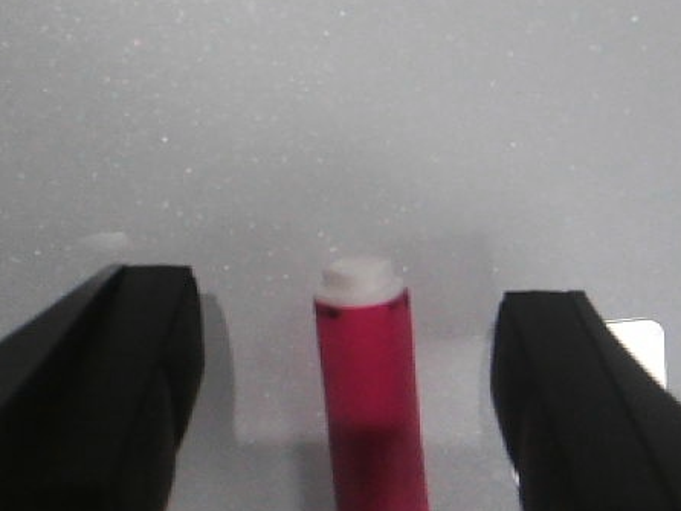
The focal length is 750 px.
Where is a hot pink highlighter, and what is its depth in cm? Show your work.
Position in the image: (362, 301)
Endpoints: (328, 419), (417, 409)
Size in the image = √((417 - 328)² + (419 - 409)²) = 90 px
Real size ≈ 1.4 cm
Distance = focal length · real size / size in the image = 750 · 1.4 / 90 = 11.7 cm
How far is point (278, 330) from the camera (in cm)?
12.8
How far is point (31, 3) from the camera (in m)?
0.121
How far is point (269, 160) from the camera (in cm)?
12.6
